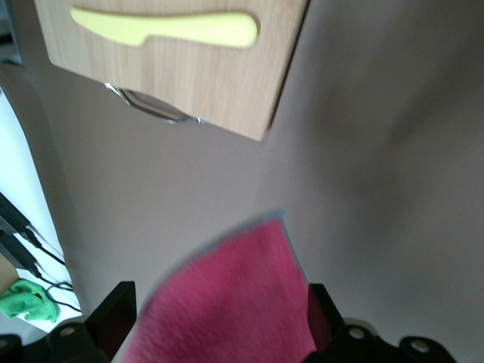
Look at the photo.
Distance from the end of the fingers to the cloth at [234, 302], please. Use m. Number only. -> 0.010
